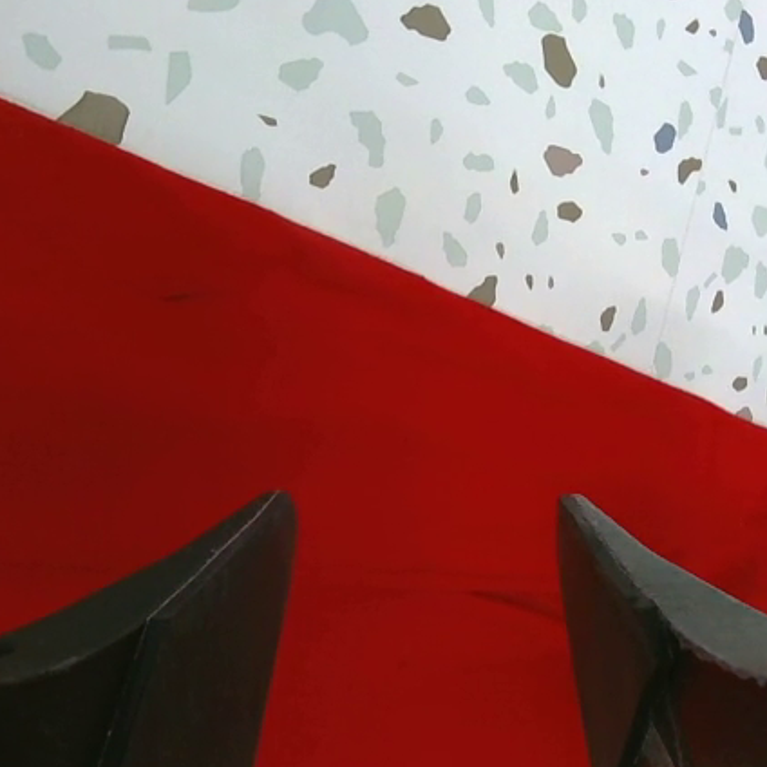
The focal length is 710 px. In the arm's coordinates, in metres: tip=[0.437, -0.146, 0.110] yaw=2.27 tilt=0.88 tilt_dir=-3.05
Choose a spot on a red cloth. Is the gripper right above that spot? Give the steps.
Red cloth: pixel (118, 353)
Where the gripper would land: (261, 429)
Offset right in the picture ≈ -0.041 m
Offset up in the picture ≈ 0.027 m
Picture right, in the arm's axes = (cos(yaw), sin(yaw)) = (cos(2.27), sin(2.27)) = (-0.644, 0.765)
Picture up, in the arm's axes = (-sin(yaw), cos(yaw)) = (-0.765, -0.644)
Move = offset right × picture right + offset up × picture up = -0.041 × (-0.644, 0.765) + 0.027 × (-0.765, -0.644) = (0.006, -0.049) m
Goal = tip + move = (0.437, -0.146) + (0.006, -0.049) = (0.443, -0.195) m
Length of the move = √(0.006² + (-0.049)²) = 0.049 m
Lined up (within 0.02 m)? 0.049 ≥ 0.02, so no
